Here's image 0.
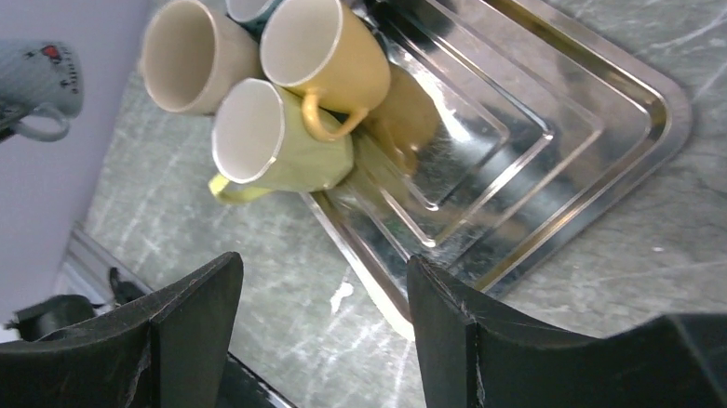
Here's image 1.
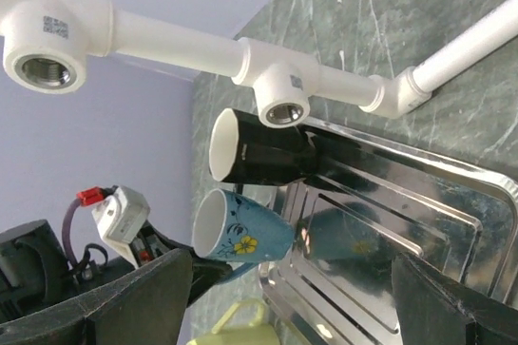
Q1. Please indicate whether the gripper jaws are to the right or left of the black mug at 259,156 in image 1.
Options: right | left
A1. right

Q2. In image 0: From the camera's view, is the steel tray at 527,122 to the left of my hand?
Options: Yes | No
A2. No

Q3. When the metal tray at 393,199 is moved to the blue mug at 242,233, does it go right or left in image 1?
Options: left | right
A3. left

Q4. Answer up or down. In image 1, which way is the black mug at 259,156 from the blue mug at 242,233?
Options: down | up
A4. up

